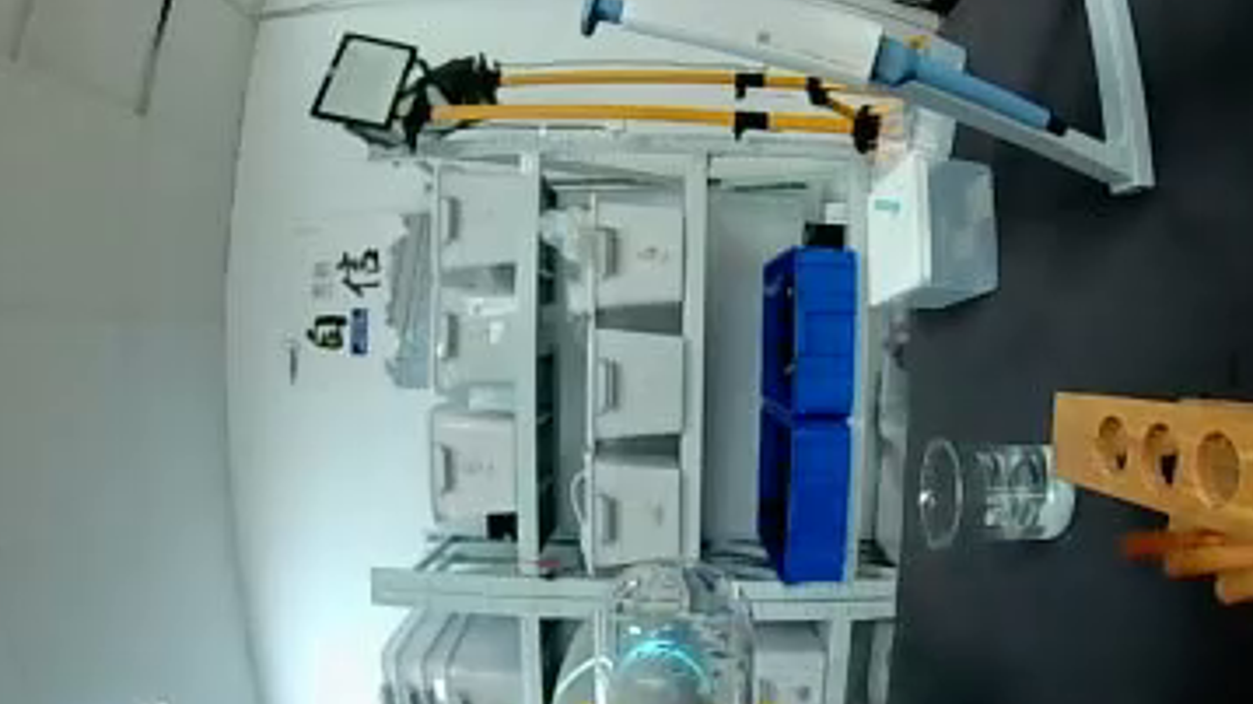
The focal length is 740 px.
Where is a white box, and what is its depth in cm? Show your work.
Pixel: (474, 443)
Edges: (474, 411), (474, 520)
Span in the image = 520 - 411 = 109 px
Physical span: about 28.2 cm
Depth = focal length * physical span / span in the image = 740 * 28.2 / 109 = 191.4 cm
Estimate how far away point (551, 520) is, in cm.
226.3
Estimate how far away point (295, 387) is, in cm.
238.3
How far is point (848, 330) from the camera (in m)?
1.750
